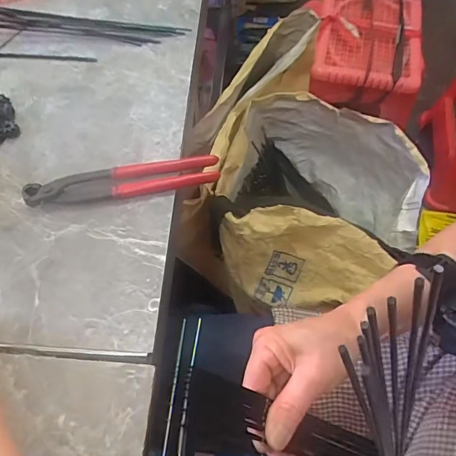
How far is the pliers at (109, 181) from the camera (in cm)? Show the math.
Edge pixels: (23, 198), (217, 171)
Real size across the view ≈ 20.9 cm
Size in the image = sqrt((217 - 23)^2 + (198 - 171)^2) = 196 px
Focal length ≈ 400 px
Distance = focal length * real size / size in the image = 400 * 20.9 / 196 = 42.7 cm
